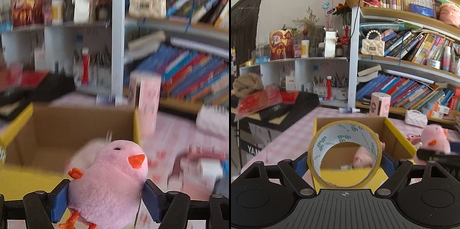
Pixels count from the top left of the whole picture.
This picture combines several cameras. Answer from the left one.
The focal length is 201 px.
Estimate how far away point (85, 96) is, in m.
0.847
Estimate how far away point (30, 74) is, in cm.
85.6
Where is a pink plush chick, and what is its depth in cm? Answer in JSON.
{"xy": [106, 188], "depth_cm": 11.7}
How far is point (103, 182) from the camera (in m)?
0.119
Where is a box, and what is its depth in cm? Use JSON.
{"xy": [69, 129], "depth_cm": 44.9}
